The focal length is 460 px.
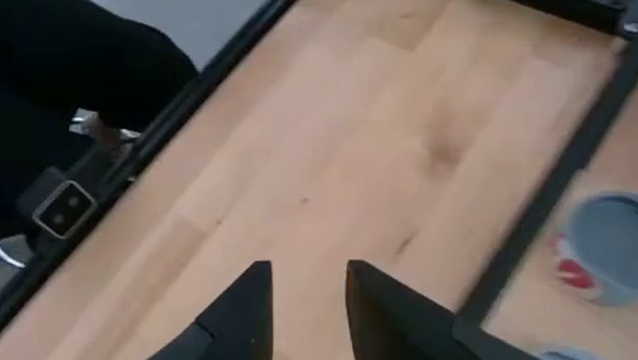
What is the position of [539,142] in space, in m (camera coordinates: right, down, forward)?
(0.183, -0.030, 0.401)

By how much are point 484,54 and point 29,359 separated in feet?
1.564

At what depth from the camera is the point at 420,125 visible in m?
0.415

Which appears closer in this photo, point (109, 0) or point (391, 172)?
point (391, 172)

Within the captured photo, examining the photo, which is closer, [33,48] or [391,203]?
[391,203]

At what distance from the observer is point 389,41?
0.463 meters

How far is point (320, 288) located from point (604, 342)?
18.4 cm

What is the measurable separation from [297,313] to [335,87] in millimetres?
217

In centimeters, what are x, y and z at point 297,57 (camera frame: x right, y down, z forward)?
(-2.3, -12.1, 46.1)

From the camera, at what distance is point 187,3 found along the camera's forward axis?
150.6 cm

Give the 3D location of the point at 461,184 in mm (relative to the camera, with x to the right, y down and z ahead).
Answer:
(115, 5, 385)

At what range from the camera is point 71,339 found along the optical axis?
33.4 centimetres

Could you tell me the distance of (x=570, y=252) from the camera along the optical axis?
286 mm

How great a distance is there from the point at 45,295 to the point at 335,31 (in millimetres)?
367

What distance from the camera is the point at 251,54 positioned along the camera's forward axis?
1.531ft

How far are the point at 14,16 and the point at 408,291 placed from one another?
758 millimetres

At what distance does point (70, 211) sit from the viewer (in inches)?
14.00

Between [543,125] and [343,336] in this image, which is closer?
[343,336]

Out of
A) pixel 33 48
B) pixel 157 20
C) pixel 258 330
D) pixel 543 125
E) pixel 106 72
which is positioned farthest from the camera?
pixel 157 20

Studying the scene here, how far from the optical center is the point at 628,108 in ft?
1.350

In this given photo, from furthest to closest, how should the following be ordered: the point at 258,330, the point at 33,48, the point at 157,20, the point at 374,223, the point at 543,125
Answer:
the point at 157,20 > the point at 33,48 > the point at 543,125 > the point at 374,223 > the point at 258,330

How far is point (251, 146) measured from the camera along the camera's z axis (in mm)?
413

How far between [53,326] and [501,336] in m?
0.334
